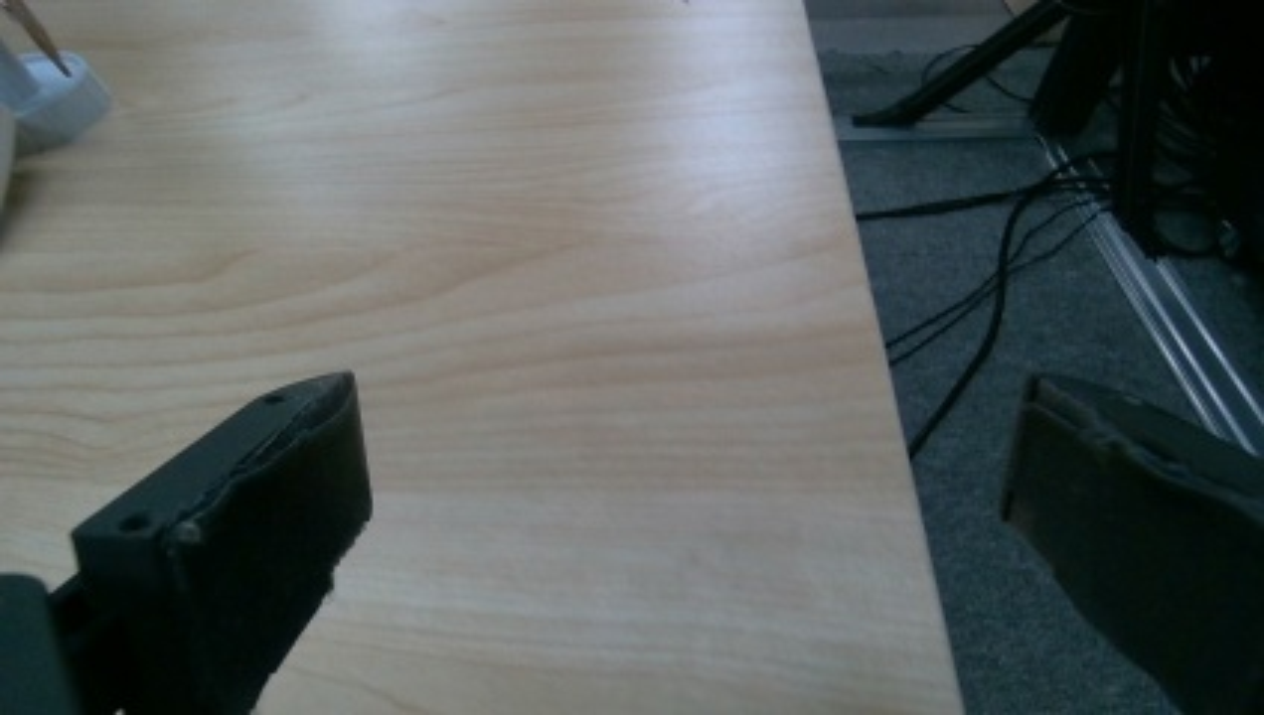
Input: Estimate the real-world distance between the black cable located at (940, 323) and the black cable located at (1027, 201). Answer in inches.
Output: 12.8 inches
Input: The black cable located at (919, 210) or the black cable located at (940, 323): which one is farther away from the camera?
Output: the black cable located at (919, 210)
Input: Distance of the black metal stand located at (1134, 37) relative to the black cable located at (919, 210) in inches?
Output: 14.2 inches
